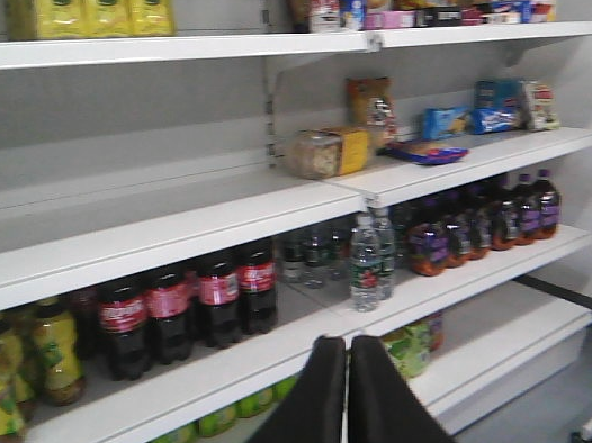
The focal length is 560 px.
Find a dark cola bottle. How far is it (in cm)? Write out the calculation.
Position in the image: (257, 277)
Endpoints: (239, 287), (274, 285)
Apparent span = sqrt((274 - 239)**2 + (287 - 285)**2) = 35 px
Real span ~ 7.1 cm
Depth = focal length * real span / apparent span = 560 * 7.1 / 35 = 113.6 cm
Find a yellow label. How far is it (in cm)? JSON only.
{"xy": [102, 14], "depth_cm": 79.7}
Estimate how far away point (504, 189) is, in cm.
161.8
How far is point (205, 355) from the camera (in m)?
1.11
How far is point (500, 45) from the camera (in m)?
1.80
